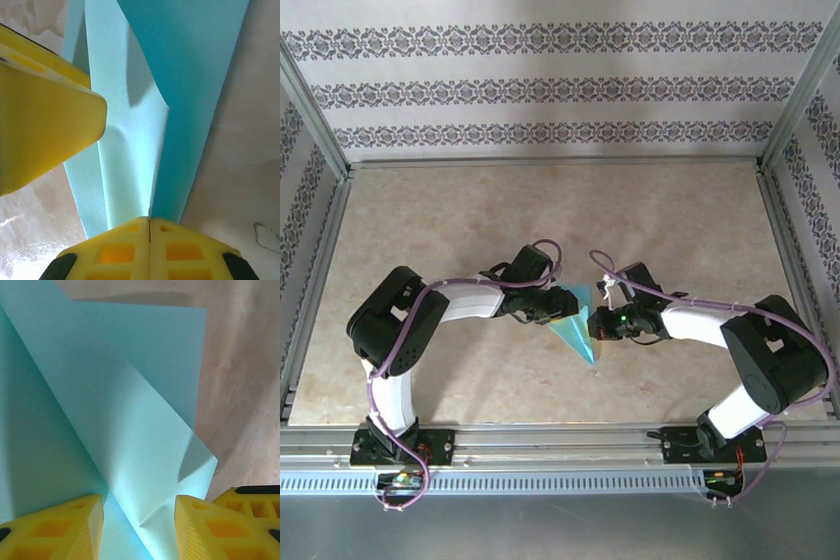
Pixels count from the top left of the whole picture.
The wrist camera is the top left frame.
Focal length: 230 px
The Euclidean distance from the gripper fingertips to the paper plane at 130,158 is 1.2 in.
